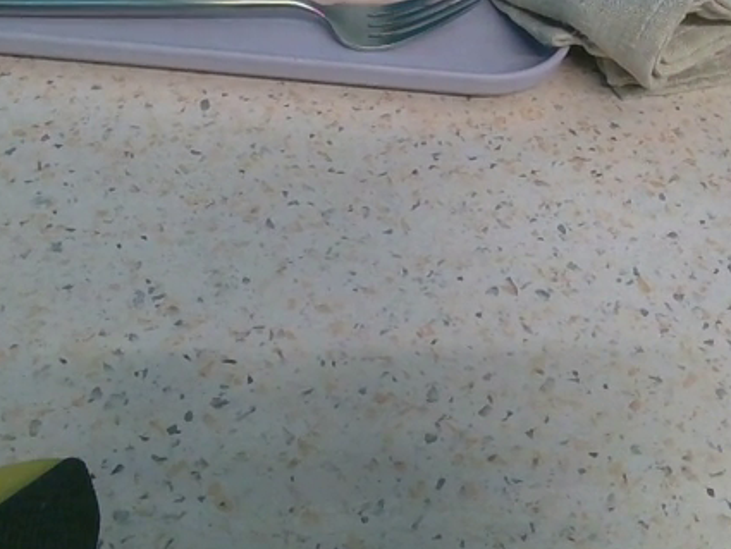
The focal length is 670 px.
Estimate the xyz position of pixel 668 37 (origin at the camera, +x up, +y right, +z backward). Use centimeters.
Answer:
(7.7, 9.8, -20.7)

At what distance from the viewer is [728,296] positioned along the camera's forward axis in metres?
0.194

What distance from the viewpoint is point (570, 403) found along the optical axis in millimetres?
173

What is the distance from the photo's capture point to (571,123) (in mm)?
234

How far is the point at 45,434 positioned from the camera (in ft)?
0.541

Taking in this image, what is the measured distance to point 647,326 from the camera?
0.188 metres

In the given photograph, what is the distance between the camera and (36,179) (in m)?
0.210

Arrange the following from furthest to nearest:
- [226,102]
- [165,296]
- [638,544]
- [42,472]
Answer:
[226,102]
[165,296]
[638,544]
[42,472]

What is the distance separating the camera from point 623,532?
6.10 inches

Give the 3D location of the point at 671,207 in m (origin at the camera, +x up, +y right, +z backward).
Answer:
(0.022, 0.101, -0.214)

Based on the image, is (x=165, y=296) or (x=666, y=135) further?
(x=666, y=135)

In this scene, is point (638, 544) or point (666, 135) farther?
point (666, 135)

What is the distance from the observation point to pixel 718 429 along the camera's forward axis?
0.559ft

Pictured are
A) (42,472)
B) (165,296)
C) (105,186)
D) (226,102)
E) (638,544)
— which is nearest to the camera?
(42,472)

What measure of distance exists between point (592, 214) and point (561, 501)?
0.307 ft

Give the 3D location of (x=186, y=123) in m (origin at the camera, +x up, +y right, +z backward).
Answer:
(0.051, -0.059, -0.226)

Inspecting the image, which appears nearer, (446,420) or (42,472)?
(42,472)

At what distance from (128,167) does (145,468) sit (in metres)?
0.098

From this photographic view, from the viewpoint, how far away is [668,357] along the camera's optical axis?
0.182 meters

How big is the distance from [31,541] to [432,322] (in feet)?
0.388

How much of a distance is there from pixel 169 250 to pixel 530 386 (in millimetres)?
108

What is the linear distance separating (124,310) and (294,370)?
5.0 centimetres
